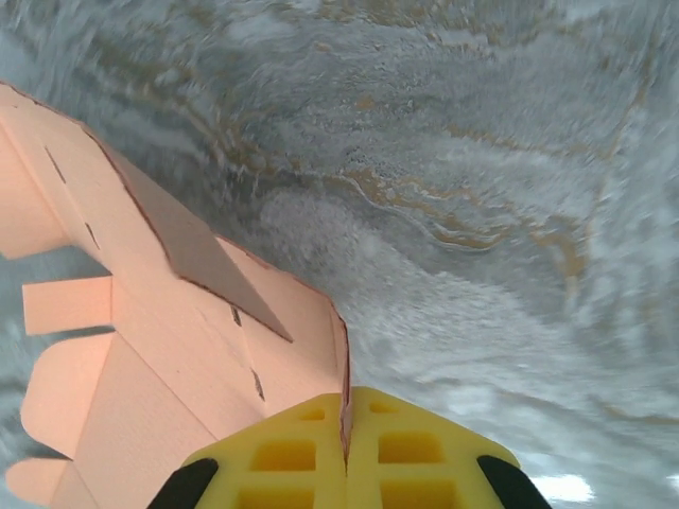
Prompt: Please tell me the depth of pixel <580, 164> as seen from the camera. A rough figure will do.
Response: Approx. 19 cm

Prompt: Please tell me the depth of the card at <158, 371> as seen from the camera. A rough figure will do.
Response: Approx. 24 cm

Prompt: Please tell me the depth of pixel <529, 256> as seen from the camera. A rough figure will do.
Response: Approx. 20 cm

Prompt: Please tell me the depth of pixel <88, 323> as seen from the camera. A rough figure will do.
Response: Approx. 25 cm

